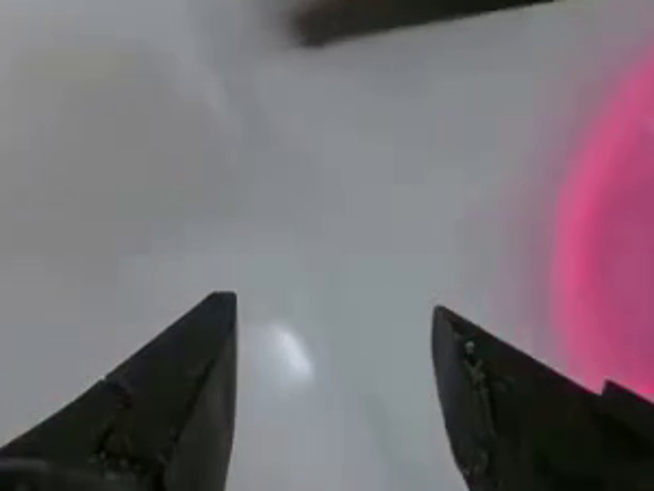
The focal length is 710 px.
far object the spot at (583, 363) vs the spot at (64, 64) - the spot at (583, 363)
the spot at (148, 35) / the spot at (583, 363) distance - 6.6 inches
more distant of the spot at (218, 468) / the spot at (244, 250) - the spot at (244, 250)
the spot at (572, 309)/the spot at (148, 35) farther from lens - the spot at (572, 309)
sensor-to-spot at (124, 381) distance - 2.9 inches
